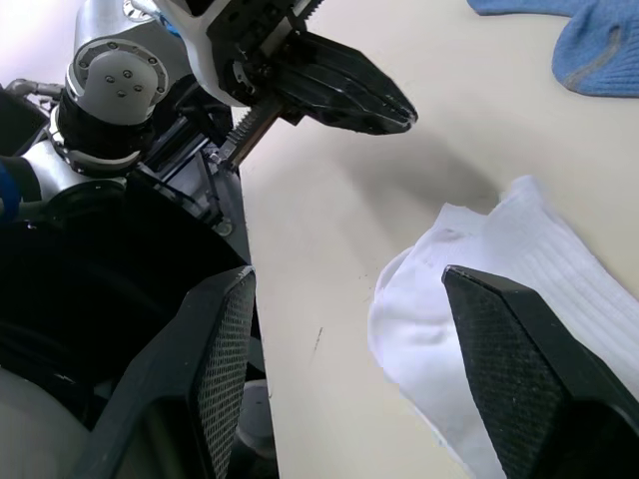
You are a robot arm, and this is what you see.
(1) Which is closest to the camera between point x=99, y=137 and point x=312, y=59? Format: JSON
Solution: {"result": "point x=312, y=59"}
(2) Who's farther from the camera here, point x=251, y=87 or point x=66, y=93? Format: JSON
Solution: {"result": "point x=66, y=93"}
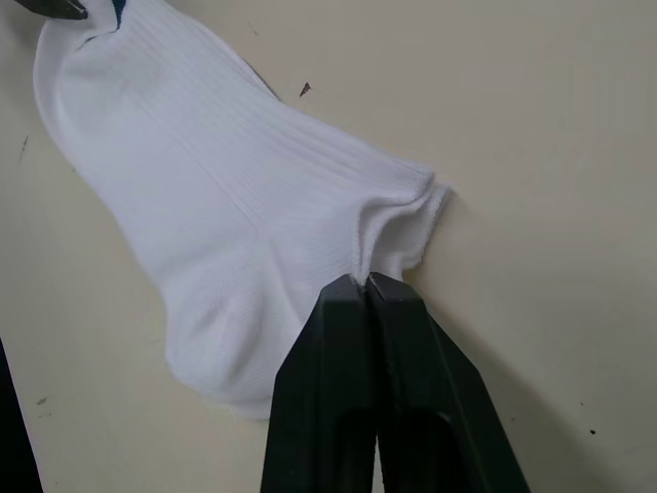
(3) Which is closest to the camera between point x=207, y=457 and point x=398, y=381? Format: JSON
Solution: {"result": "point x=398, y=381"}
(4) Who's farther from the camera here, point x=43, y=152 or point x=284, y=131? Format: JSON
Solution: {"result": "point x=43, y=152"}
